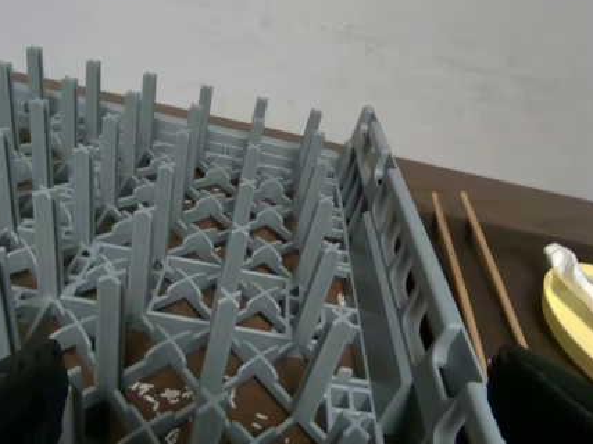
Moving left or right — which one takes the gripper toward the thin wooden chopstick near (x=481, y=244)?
right
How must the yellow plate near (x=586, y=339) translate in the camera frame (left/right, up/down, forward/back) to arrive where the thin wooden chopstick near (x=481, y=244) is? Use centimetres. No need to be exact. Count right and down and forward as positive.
[-6, -7, 7]
